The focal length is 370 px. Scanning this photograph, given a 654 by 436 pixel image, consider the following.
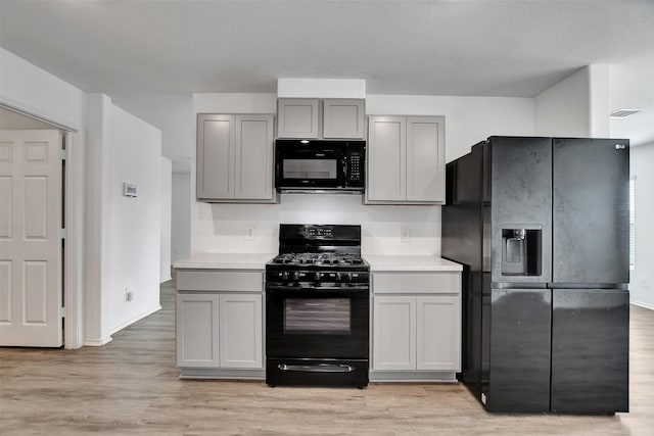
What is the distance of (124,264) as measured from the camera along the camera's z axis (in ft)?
13.6

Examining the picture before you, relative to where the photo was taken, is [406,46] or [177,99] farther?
[177,99]

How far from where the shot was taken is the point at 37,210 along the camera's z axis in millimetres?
3535

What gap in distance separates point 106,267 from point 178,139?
2.46 m

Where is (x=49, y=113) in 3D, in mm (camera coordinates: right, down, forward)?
(-2386, -896, 3195)

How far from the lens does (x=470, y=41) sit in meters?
2.54

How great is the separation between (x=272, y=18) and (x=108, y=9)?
0.96 meters

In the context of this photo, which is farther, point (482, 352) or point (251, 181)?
point (251, 181)

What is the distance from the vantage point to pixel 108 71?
311cm

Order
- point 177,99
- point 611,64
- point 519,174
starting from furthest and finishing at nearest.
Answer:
point 177,99, point 611,64, point 519,174

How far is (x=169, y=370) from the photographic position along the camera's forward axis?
310cm

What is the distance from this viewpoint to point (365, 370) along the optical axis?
2797 millimetres

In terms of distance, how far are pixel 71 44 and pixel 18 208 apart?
1851 millimetres

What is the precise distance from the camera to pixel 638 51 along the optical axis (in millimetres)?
2676

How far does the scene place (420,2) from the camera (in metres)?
2.09

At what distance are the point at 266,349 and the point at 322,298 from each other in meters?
0.58

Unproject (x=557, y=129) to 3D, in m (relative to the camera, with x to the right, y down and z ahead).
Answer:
(2.04, -0.79, 3.29)

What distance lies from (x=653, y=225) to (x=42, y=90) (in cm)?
763

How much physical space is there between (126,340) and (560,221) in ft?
13.2

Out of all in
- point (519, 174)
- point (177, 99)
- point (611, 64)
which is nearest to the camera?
point (519, 174)

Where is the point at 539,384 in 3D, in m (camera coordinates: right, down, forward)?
(1.41, 1.11, 2.46)

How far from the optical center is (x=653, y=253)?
548 cm
